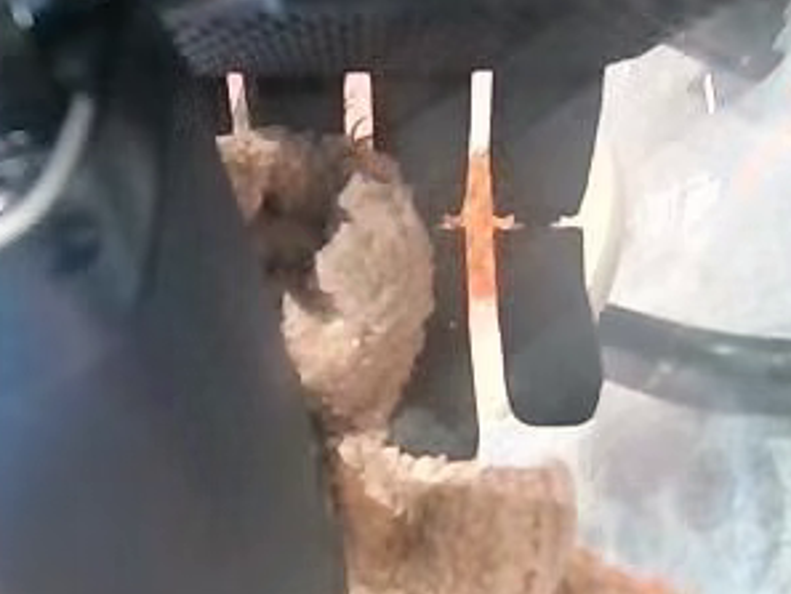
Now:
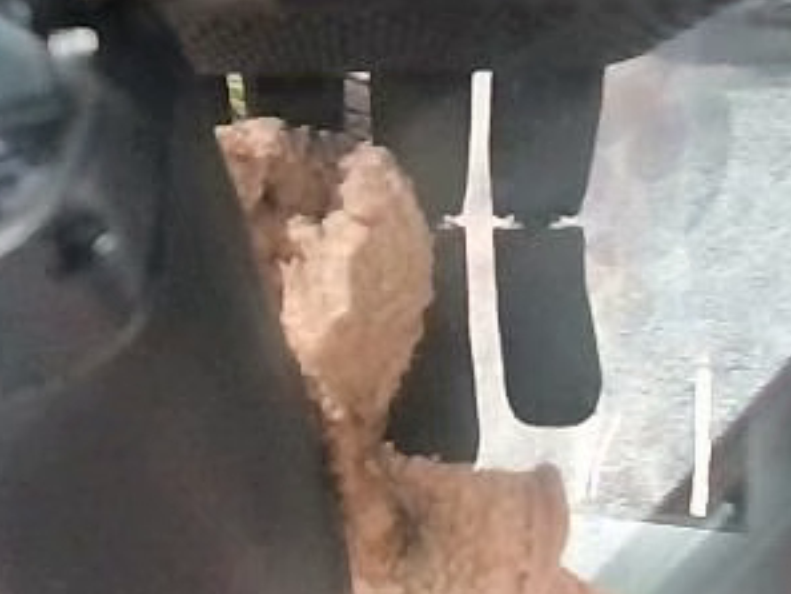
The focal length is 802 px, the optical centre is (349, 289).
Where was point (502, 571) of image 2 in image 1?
moved
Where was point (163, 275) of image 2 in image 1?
on the gripper
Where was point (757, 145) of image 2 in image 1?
out of view
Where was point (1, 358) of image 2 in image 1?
on the gripper
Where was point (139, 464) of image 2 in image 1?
on the gripper
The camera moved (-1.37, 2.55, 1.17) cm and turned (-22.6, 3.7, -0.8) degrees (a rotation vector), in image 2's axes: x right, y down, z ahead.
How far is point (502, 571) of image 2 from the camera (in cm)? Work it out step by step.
In image 1: it moved, so can't triangulate
Depth by eye ≈ 8.3 cm
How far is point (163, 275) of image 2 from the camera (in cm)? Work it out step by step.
In image 1: it moves with the camera, so can't triangulate
Depth by eye ≈ 5.7 cm
